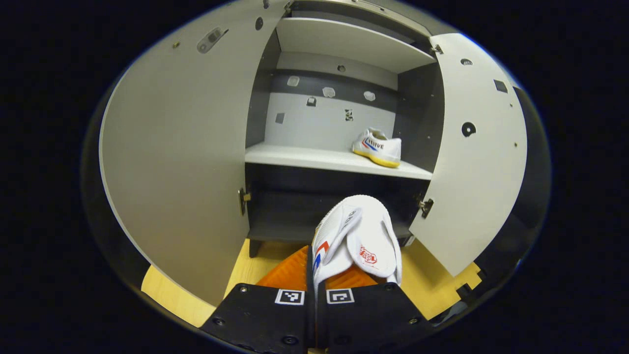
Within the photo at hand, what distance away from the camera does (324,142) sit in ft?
1.796

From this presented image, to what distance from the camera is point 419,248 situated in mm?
445

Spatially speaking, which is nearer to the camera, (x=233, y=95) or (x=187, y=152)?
(x=187, y=152)

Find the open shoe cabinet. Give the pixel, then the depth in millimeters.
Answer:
(334, 160), 320 millimeters

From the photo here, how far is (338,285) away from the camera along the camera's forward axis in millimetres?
78

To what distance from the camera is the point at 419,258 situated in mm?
395

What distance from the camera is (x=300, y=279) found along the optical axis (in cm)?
8.2

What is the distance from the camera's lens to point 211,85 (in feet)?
0.363

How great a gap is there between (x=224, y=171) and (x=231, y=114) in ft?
0.304

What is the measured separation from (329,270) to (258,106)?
427 mm

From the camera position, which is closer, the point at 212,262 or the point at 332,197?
the point at 212,262

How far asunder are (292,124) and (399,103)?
41.9 centimetres

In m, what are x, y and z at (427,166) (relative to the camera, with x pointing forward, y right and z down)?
(0.345, 0.306, -0.039)

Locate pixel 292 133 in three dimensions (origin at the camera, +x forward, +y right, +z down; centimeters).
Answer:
(52.8, -7.6, -18.5)

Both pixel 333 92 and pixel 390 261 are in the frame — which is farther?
pixel 333 92

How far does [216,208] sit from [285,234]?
0.633 feet

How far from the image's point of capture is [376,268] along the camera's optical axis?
3.72 inches

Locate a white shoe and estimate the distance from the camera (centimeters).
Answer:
(358, 236), 12.3 centimeters

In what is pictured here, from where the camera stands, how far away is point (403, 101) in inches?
17.48
